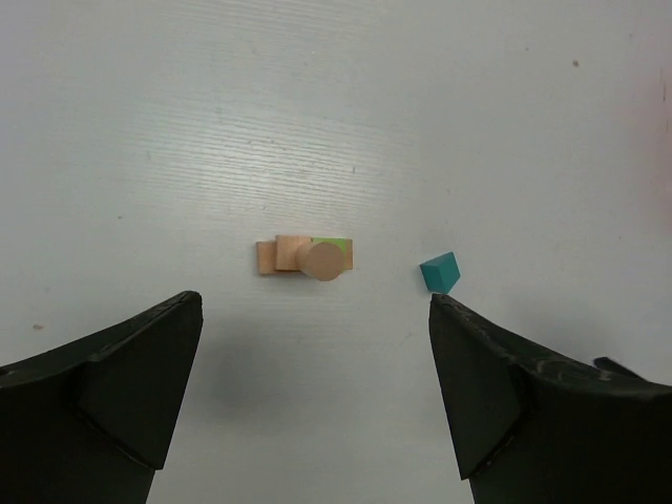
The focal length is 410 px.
### Which way would a fan aimed from the teal block @ (439,272) at the tan cylinder @ (320,259) push the air, right or left as seen by the camera?
left

### If the robot finishes with the teal block @ (439,272) and moves on to the tan cylinder @ (320,259), is its sideways motion in the image to the left or right?
left

